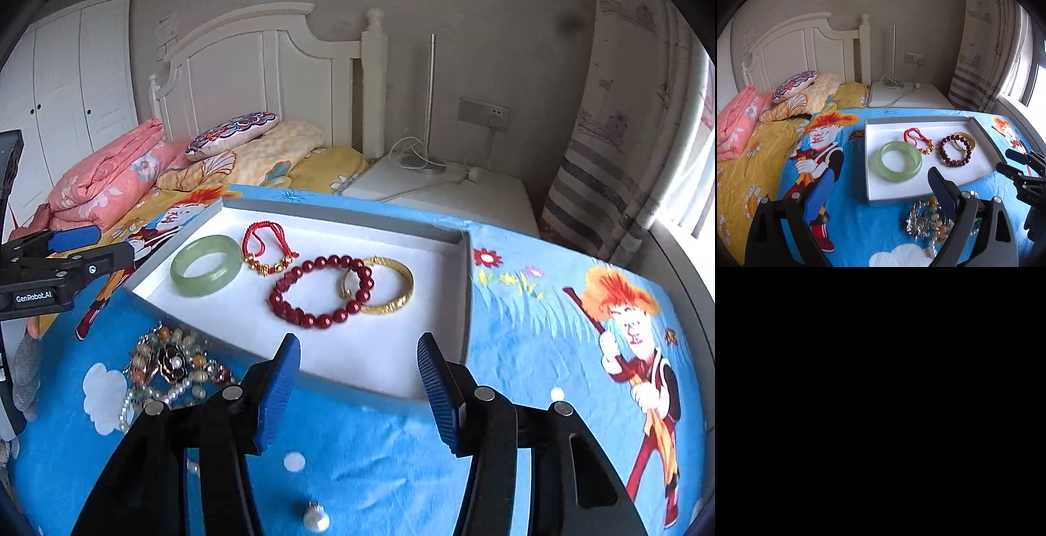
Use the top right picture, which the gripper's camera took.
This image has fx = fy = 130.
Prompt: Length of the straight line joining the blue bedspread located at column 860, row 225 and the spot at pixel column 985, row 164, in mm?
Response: 269 millimetres or so.

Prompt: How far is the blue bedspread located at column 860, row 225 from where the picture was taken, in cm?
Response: Approximately 13.9 centimetres.

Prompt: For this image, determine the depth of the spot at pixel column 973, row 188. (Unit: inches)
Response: Roughly 6.7 inches from the viewpoint.

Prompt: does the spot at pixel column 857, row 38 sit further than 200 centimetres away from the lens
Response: nope

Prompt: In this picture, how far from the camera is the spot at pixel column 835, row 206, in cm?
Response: It's 15.7 centimetres away.

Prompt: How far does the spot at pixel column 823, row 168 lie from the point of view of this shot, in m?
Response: Roughly 0.204 metres from the viewpoint.

